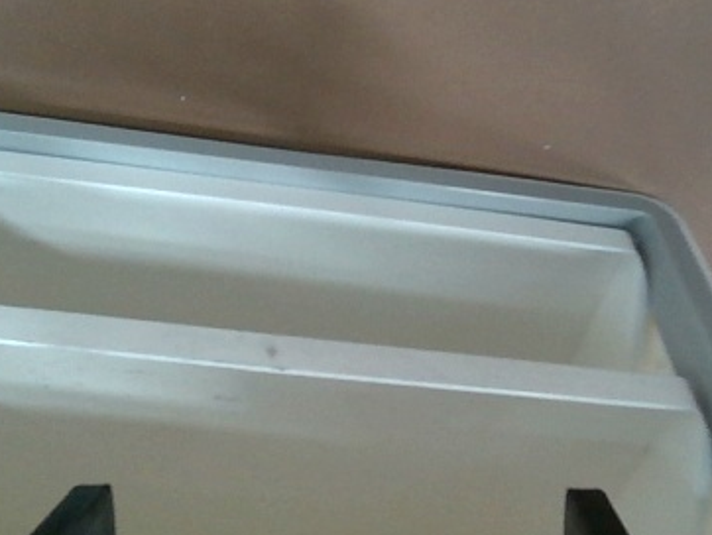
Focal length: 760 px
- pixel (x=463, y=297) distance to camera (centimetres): 28
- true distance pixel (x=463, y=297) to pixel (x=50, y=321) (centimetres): 14
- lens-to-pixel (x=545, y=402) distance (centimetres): 21
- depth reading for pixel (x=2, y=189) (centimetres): 25
